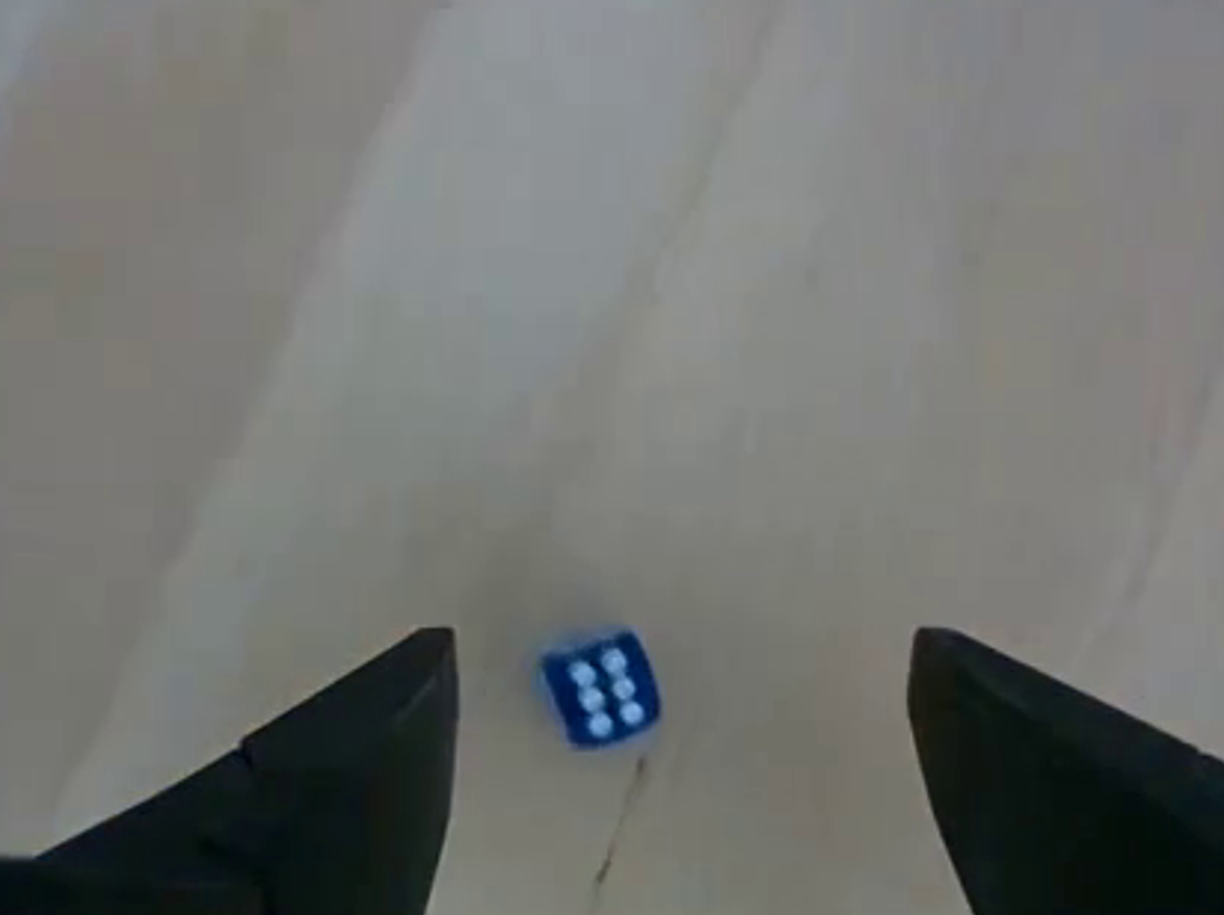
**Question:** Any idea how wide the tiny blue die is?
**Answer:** 1.5 cm

